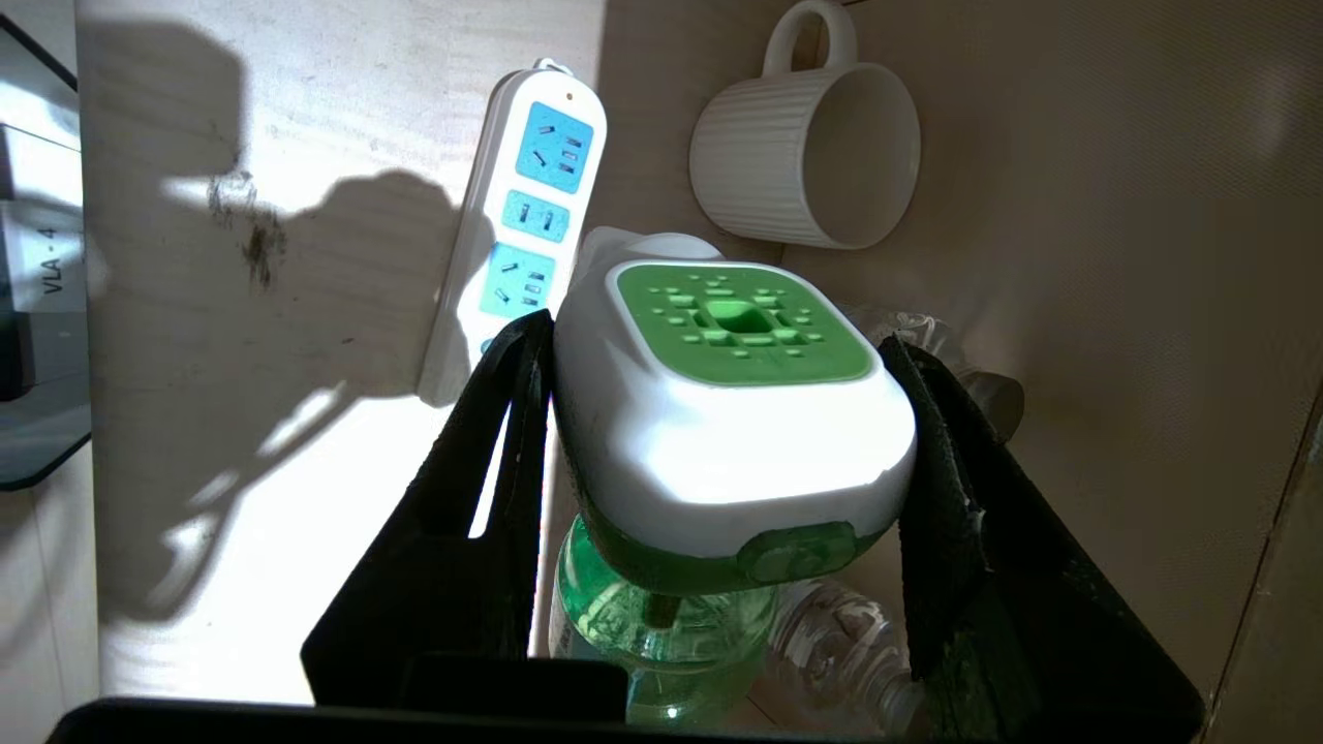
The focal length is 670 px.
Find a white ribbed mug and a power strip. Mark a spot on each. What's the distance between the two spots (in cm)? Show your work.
White ribbed mug: at (773, 174), depth ≈ 34.2 cm
Power strip: at (544, 130), depth ≈ 31.5 cm
Difference across the image ≈ 11.4 cm
Depth difference = 34.2 - 31.5 = 2.7 cm
Straight-line distance = √(difference across the image² + depth difference²) = √(11.4² + 2.7²) = 11.7 cm
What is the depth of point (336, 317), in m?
0.312
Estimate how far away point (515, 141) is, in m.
0.309
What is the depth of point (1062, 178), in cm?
31.4
